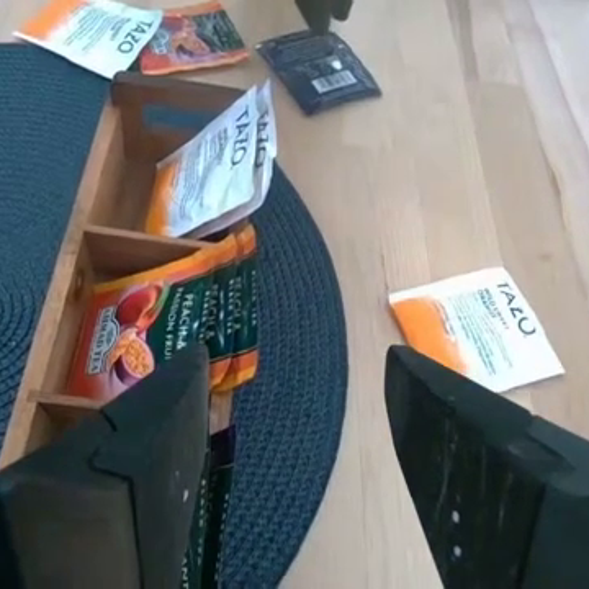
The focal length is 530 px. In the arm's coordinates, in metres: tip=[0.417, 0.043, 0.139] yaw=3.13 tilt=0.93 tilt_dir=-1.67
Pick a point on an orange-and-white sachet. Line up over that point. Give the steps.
Orange-and-white sachet: at (478, 324)
Going straight down, the gripper lands at: (234, 509)
Gap right in the image ≈ 0.132 m
Gap up in the image ≈ 0.097 m
Image right, in the arm's axes = (cos(yaw), sin(yaw)) = (cos(3.13), sin(3.13)) = (-1.000, 0.012)
Image up, in the arm's axes = (-sin(yaw), cos(yaw)) = (-0.012, -1.000)
Move = gap right * image right + gap up * image up = 0.132 * (-1.000, 0.012) + 0.097 * (-0.012, -1.000) = (-0.133, -0.095) m
Goal = tip + move = (0.417, 0.043) + (-0.133, -0.095) = (0.284, -0.052) m
Length of the move = sqrt((-0.133)^2 + (-0.095)^2) = 0.163 m
Lined up before moving (within 0.02 m)? 0.163 >= 0.02, so no
